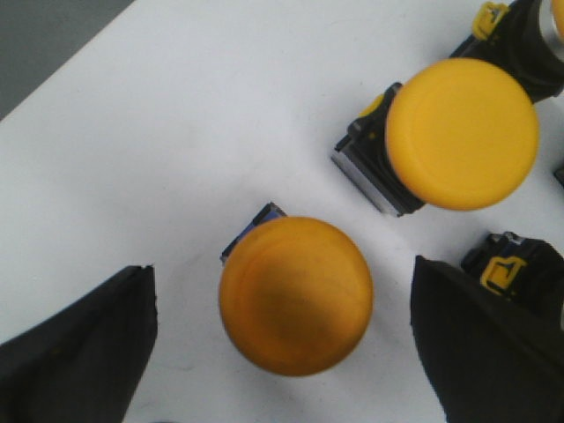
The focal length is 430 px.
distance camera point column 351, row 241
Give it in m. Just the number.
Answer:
0.109
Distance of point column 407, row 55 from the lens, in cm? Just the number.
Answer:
18.6
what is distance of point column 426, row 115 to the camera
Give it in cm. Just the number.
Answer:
10.8
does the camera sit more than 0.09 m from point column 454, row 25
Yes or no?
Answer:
yes
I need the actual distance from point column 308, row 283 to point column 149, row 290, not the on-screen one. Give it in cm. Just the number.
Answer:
4.0
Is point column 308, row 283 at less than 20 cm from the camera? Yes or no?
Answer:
yes
